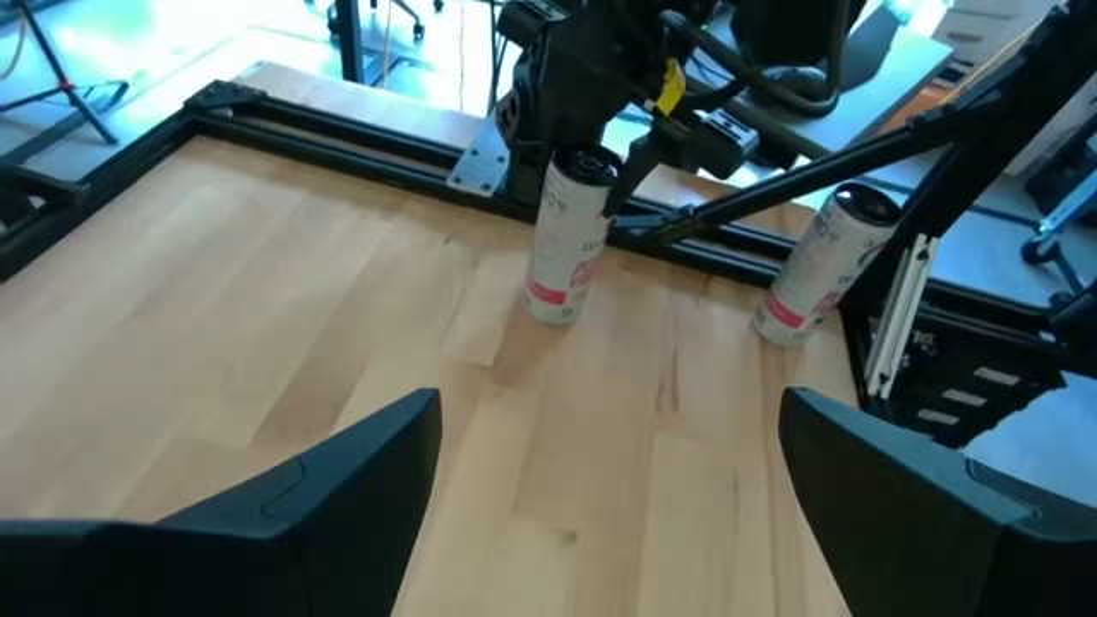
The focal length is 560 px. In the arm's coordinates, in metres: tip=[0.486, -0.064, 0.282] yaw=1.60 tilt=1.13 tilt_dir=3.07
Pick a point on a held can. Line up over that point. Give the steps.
Held can: pixel (569, 244)
Spot straight below the gripper: below the image
Gap right in the image ≈ 0.038 m
Gap up in the image ≈ 0.275 m
Image right, in the arm's axes = (cos(yaw), sin(yaw)) = (cos(1.60), sin(1.60)) = (-0.029, 1.000)
Image up, in the arm's axes = (-sin(yaw), cos(yaw)) = (-1.000, -0.029)
Move = gap right × image right + gap up × image up = 0.038 × (-0.029, 1.000) + 0.275 × (-1.000, -0.029) = (-0.276, 0.030) m
New position = tip + move = (0.486, -0.064) + (-0.276, 0.030) = (0.210, -0.034) m
Length of the move = √((-0.276)² + 0.030²) = 0.278 m
Already lined up (within 0.02 m)? 0.278 ≥ 0.02, so no
